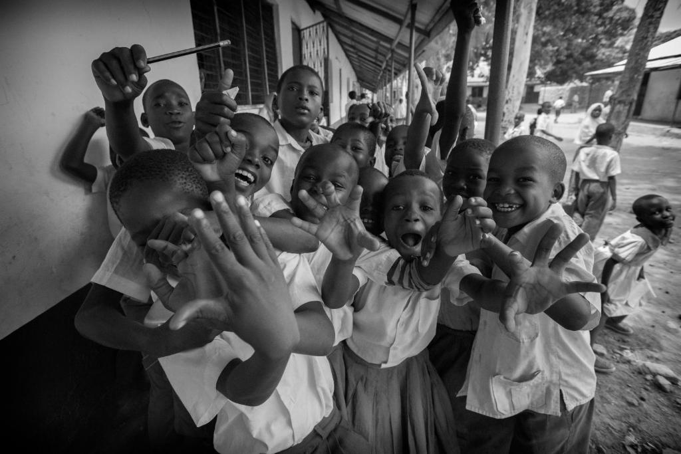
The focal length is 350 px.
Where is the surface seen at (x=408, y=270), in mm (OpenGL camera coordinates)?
(243, -156, -1240)

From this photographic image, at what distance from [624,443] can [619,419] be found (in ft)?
0.61

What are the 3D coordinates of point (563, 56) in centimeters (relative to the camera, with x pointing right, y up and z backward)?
(1659, 1271, -2588)

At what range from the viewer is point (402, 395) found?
4.77 ft

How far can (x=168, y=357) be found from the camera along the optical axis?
1.12 m

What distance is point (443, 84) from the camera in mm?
2301

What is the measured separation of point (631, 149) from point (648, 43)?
8.67 m

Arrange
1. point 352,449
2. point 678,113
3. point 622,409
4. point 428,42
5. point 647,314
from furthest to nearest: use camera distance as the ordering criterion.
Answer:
point 678,113
point 428,42
point 647,314
point 622,409
point 352,449

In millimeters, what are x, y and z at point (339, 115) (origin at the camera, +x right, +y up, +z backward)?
(-36, 4079, -12703)

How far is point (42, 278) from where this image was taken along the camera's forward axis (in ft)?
5.55

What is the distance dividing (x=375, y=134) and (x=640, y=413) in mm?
2518

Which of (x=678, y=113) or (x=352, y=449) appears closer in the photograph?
(x=352, y=449)

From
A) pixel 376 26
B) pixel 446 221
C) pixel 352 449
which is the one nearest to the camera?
pixel 446 221

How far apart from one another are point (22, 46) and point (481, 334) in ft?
7.56

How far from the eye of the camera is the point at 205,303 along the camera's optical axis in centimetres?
68

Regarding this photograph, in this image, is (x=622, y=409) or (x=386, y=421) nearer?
(x=386, y=421)

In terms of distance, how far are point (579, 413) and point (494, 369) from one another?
0.36m

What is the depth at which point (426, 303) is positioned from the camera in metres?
1.42

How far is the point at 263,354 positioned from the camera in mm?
768

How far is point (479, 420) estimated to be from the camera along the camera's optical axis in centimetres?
152

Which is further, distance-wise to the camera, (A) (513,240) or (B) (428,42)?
(B) (428,42)

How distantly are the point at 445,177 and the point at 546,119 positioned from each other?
34.5ft

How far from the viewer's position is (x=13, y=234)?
1537mm
